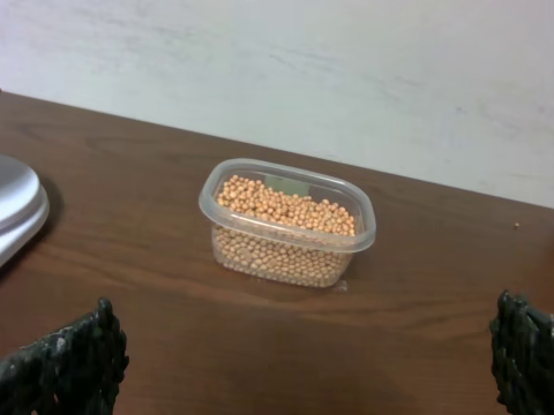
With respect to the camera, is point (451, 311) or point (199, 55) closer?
point (451, 311)

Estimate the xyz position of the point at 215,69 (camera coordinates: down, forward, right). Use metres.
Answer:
(-0.204, 0.559, -0.090)

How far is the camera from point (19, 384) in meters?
0.068

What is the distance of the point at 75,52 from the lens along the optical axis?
556mm

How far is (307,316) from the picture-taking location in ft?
1.052

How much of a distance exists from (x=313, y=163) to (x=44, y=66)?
42.3 cm

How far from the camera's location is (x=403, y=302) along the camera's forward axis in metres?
0.356

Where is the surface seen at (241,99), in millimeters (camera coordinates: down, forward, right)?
(-166, 578, -53)

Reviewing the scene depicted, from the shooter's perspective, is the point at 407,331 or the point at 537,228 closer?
the point at 407,331

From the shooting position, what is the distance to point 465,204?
575 millimetres

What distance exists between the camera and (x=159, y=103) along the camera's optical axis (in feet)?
1.930

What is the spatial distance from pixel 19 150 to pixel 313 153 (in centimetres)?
40.0

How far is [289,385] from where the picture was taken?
0.263m

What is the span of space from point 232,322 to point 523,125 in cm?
56.4

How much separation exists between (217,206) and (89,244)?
134 millimetres

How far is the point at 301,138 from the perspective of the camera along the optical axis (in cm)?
60.6

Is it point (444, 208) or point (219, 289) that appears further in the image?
point (444, 208)
